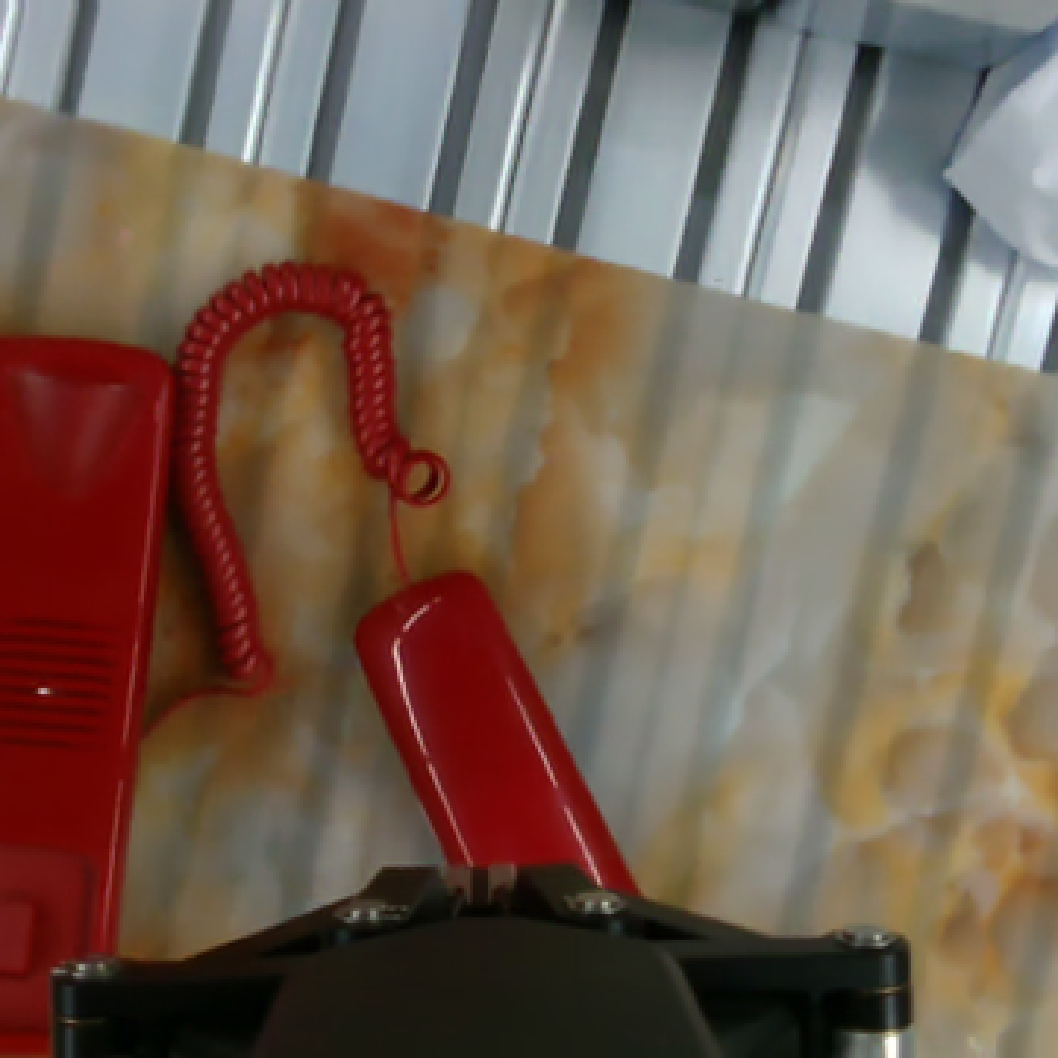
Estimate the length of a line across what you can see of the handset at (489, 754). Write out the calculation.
Actual span ≈ 4.6 cm
Opposite edges: (414, 793), (550, 724)
Apparent span = √((550 - 414)² + (793 - 724)²) = 153 px
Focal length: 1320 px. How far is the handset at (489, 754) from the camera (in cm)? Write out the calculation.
Depth = focal length × actual span / apparent span = 1320 × 4.6 / 153 = 39.7 cm
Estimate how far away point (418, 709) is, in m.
0.402
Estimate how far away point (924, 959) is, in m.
0.436
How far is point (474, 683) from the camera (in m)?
0.403
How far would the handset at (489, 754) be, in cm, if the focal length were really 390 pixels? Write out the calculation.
Depth = focal length × actual span / apparent span = 390 × 4.6 / 153 = 11.7 cm
